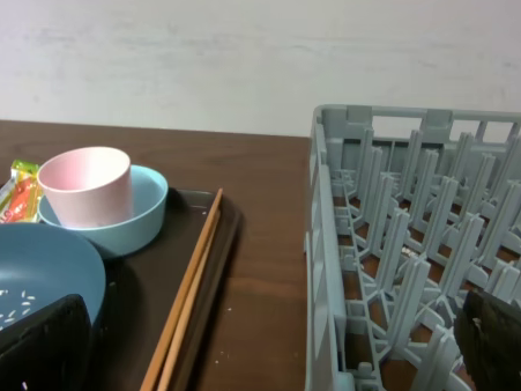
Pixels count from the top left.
Input: How far ahead, along the approach direction, is the grey lattice dishwasher rack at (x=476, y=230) from the gripper fingers?
Output: 160 mm
Input: from the fingertips, is the pale pink cup under 200 mm away
Output: no
Input: How far must the arm move sideways so the gripper is aligned with the grey lattice dishwasher rack?
Output: 149 mm right
